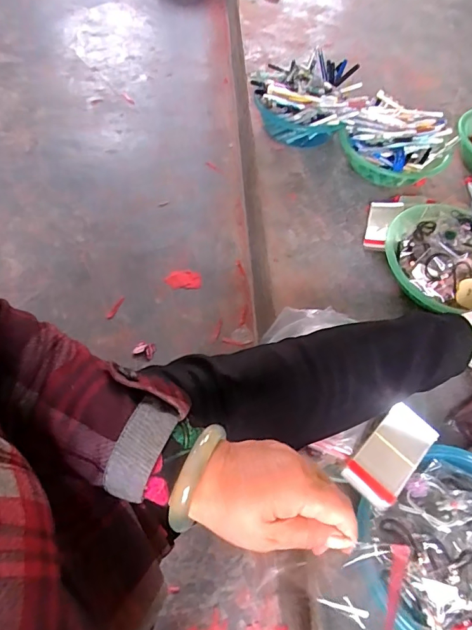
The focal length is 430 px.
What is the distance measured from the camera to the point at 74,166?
45.14 inches

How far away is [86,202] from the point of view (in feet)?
3.47

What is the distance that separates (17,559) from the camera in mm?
199

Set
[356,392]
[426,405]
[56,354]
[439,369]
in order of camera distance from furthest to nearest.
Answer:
1. [426,405]
2. [439,369]
3. [356,392]
4. [56,354]

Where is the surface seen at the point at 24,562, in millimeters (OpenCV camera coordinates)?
(-99, 116, 202)

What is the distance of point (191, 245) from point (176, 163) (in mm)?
304

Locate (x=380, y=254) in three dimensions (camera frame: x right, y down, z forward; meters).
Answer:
(0.274, -0.115, 0.815)

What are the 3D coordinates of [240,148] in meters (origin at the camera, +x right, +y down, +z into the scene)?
(0.013, -0.451, 1.169)

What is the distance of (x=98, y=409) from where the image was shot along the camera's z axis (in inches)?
11.55

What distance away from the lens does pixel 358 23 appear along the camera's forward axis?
4.408ft

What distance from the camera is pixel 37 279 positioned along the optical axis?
971mm

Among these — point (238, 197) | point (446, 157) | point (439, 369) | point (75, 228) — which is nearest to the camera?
point (439, 369)

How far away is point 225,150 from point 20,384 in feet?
3.51

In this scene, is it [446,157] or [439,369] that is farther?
[446,157]

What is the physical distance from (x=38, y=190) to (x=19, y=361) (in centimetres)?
92.9

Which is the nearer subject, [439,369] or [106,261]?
[439,369]

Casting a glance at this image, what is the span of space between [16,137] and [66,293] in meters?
0.54

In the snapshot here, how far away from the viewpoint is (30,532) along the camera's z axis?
0.21 m

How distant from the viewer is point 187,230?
106.1cm

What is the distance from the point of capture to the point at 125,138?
121.4 centimetres

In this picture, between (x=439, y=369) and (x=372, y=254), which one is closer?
(x=439, y=369)

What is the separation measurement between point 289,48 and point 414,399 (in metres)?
1.02

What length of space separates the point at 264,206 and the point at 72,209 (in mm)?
479
